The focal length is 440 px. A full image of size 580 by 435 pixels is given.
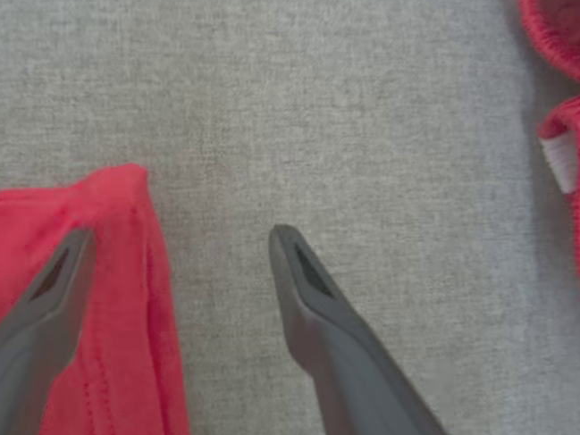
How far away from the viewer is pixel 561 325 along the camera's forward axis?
5.67 inches

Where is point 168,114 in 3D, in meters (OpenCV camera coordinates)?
(-0.033, -0.028, 0.116)

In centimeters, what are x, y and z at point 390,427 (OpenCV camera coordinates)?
(1.4, 2.9, 6.4)

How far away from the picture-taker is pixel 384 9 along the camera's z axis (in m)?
0.14

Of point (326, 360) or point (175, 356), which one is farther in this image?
point (175, 356)

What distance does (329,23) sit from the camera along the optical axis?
0.14 meters

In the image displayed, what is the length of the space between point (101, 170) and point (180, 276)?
0.03 metres

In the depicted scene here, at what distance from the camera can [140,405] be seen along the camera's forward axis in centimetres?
10.7

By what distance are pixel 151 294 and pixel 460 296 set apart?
86 millimetres

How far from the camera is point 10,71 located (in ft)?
0.34

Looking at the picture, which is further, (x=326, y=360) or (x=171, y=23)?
(x=171, y=23)

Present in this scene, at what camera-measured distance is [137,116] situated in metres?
0.11

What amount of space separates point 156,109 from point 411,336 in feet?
0.30

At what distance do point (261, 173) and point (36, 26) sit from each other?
2.86 inches

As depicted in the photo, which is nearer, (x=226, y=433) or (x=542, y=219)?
(x=226, y=433)

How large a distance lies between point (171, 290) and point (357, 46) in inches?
3.47

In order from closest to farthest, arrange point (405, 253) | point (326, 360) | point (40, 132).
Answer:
point (326, 360) → point (40, 132) → point (405, 253)

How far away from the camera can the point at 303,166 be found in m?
0.12

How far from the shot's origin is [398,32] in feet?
0.46

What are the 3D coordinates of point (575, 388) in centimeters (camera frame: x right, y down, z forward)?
(8.1, 5.0, 14.3)

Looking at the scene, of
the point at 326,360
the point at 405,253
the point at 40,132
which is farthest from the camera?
the point at 405,253

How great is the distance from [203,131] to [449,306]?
0.08 metres

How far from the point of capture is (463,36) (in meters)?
0.15
